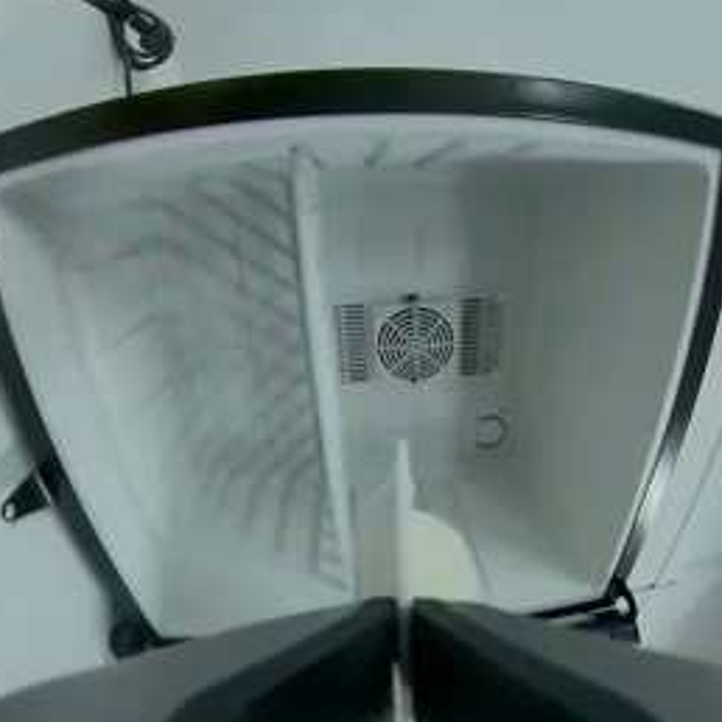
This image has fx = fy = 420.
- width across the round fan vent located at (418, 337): 3 inches
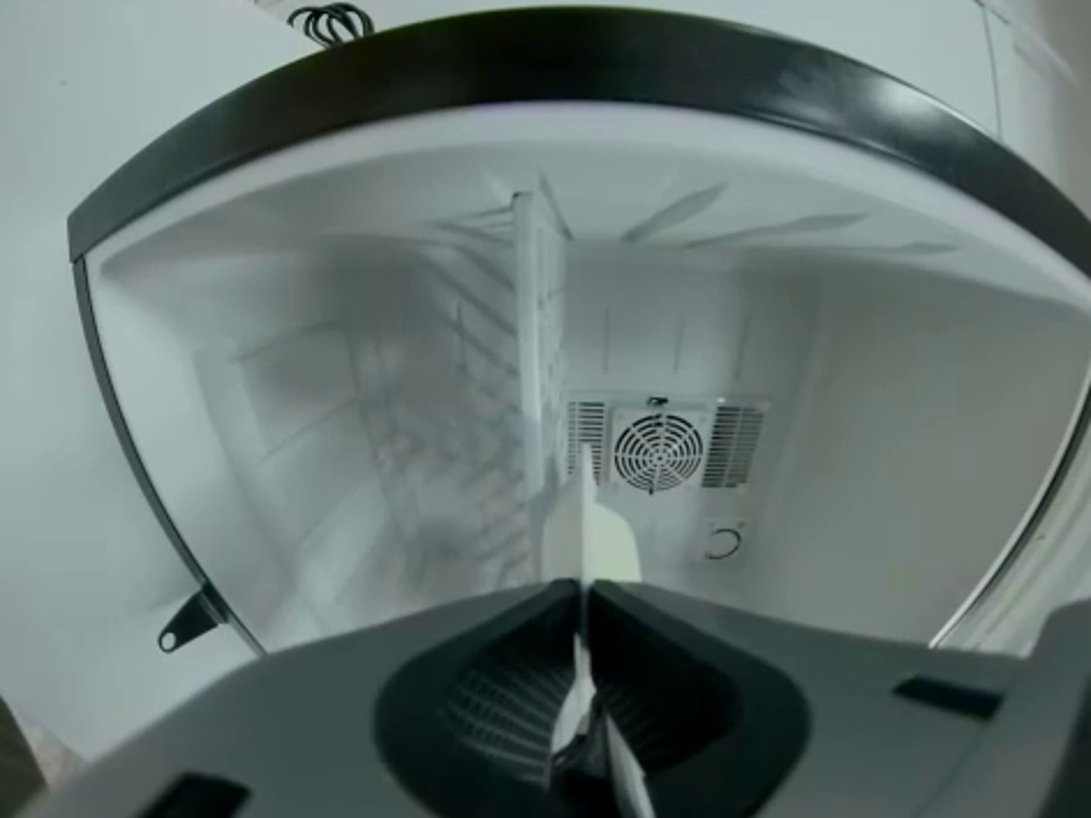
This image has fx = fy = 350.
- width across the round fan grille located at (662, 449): 3 inches
